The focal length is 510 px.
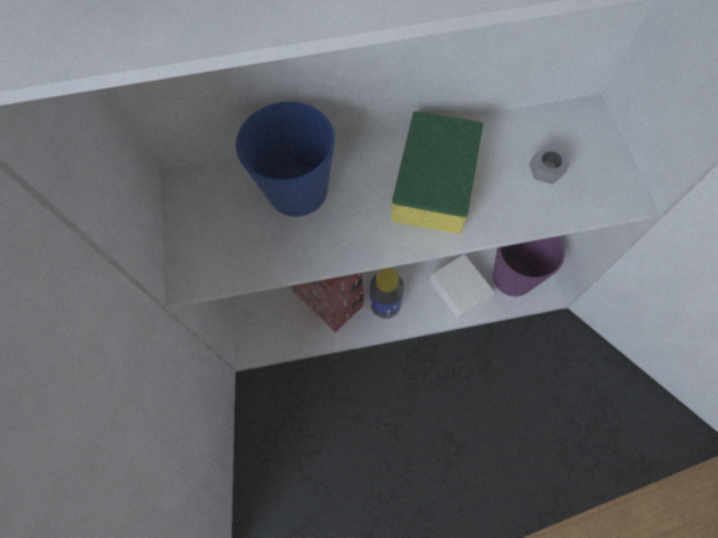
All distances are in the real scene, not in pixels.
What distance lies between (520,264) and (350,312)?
0.27 meters

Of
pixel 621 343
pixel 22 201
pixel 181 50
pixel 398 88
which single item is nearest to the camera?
pixel 181 50

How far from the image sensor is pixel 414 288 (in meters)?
0.77

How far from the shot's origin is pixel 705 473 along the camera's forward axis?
4.790 ft

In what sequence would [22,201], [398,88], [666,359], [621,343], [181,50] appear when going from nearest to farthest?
[181,50], [22,201], [398,88], [666,359], [621,343]

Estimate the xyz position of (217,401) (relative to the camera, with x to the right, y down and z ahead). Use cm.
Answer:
(-17.5, 16.4, 63.7)

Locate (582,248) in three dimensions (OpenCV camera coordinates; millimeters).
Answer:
(293, -26, 673)

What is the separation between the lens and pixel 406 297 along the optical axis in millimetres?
768

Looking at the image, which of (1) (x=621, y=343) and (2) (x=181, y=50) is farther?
(1) (x=621, y=343)

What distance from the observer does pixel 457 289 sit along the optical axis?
2.431 feet

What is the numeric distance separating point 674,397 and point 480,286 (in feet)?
0.99

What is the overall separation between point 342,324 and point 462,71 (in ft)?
1.27

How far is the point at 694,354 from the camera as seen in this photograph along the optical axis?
2.016ft

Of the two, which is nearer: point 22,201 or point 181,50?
point 181,50

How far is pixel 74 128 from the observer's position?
360mm

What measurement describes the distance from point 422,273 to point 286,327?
219 millimetres

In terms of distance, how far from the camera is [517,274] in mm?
672

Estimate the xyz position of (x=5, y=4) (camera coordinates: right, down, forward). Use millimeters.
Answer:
(-175, -131, 255)

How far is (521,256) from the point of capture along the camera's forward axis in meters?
0.77

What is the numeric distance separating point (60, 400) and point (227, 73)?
29.0 cm

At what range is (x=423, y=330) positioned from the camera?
74.7 centimetres

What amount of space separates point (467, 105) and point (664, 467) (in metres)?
0.53

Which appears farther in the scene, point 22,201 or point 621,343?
point 621,343
